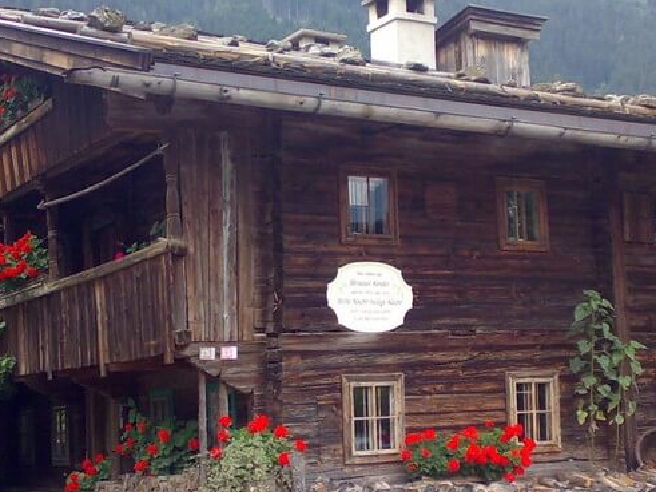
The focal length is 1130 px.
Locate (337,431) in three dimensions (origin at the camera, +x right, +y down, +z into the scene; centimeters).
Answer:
(12, 232, 1412)

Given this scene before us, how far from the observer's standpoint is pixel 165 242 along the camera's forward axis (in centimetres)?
1334

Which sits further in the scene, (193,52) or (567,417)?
(567,417)

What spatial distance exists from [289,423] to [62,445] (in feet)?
27.2

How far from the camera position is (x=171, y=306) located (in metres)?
13.3

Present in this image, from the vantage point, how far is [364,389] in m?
14.5

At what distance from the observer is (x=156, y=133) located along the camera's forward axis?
13660mm

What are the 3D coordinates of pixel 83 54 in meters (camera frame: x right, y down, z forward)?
(-2.78, -2.17, 13.20)

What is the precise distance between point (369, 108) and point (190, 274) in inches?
112

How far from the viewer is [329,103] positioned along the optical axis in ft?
41.5

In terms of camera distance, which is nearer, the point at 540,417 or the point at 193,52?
the point at 193,52

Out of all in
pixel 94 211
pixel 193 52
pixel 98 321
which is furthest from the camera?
pixel 94 211

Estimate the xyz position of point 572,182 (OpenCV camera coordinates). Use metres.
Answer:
(3.57, -0.93, 16.50)

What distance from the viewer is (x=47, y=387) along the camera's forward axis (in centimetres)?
1864

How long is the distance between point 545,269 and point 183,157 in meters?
5.59

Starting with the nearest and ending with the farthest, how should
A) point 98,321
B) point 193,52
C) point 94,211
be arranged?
1. point 193,52
2. point 98,321
3. point 94,211

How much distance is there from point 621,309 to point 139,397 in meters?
7.27

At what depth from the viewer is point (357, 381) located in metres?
14.3

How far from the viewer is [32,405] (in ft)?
72.6

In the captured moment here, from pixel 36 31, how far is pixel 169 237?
3333 millimetres

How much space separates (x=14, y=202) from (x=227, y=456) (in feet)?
27.1

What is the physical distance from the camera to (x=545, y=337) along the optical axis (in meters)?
15.9

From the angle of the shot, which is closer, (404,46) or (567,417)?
(567,417)
